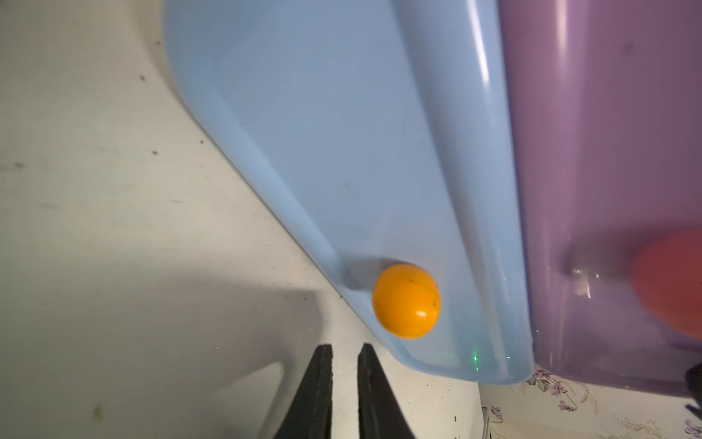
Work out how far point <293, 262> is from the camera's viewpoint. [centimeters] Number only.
9.9
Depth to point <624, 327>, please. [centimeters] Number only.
8.2
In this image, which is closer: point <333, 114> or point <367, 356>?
point <333, 114>
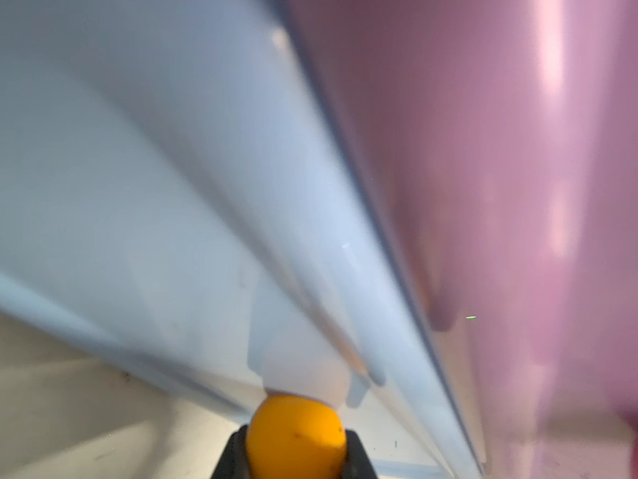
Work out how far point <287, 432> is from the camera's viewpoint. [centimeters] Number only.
8.3
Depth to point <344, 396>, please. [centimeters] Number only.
9.3
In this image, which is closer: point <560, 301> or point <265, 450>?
point <560, 301>
